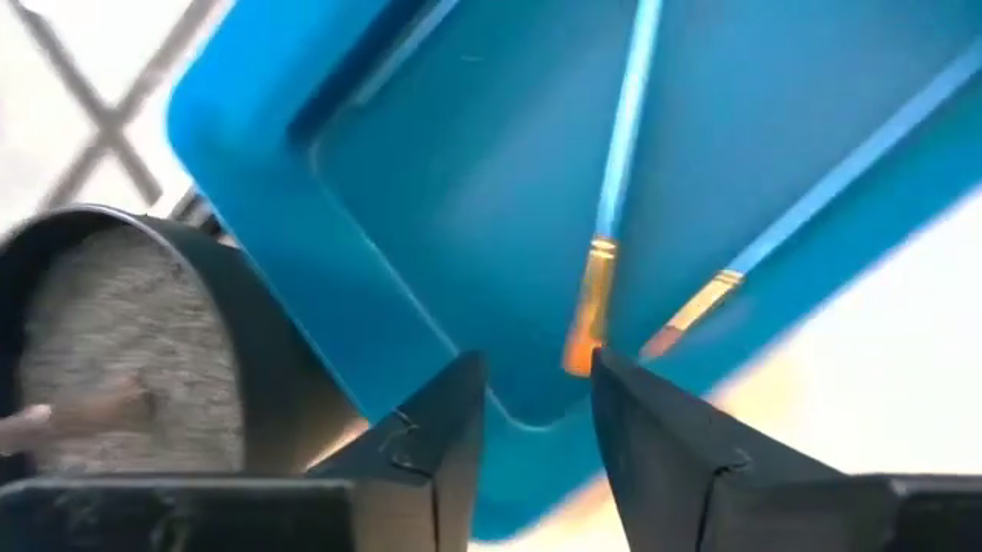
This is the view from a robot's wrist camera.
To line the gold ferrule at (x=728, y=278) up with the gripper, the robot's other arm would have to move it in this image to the left.
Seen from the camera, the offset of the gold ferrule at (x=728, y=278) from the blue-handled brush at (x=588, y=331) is 48 millimetres to the right, 21 millimetres up and 13 millimetres back.
